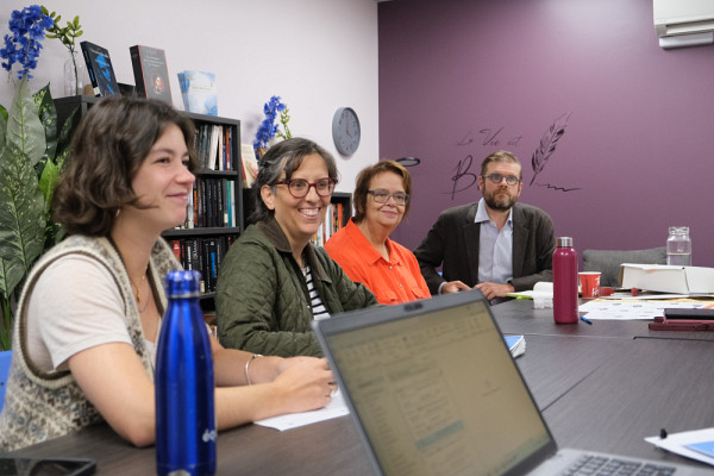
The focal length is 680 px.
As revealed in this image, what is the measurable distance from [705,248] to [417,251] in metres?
1.96

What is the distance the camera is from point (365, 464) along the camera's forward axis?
90 cm

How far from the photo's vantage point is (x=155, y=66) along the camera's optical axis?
3164 millimetres

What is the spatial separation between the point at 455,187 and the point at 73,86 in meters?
2.97

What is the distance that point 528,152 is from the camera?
4855 mm

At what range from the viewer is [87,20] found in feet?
10.2

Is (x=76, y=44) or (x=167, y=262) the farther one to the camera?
(x=76, y=44)

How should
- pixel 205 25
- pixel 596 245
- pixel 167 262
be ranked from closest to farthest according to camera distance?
pixel 167 262 < pixel 205 25 < pixel 596 245

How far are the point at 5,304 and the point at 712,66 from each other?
167 inches

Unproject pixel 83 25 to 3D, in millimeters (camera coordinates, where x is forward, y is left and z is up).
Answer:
(3090, 1249, 971)

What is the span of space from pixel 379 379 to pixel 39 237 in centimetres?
222

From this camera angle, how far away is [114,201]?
4.05 feet

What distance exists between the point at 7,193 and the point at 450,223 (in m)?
2.26

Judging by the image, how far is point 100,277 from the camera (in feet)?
3.70

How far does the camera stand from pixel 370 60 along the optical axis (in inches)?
211

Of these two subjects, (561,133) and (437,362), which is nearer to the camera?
(437,362)

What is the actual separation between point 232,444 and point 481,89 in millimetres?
4446

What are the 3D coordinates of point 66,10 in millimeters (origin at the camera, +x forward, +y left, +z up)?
(2988, 1287, 1008)

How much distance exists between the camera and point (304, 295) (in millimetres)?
1924

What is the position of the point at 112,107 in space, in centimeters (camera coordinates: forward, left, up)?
(129, 47, 25)

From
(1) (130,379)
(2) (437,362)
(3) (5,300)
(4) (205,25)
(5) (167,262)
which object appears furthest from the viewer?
(4) (205,25)

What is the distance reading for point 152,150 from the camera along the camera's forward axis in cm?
129
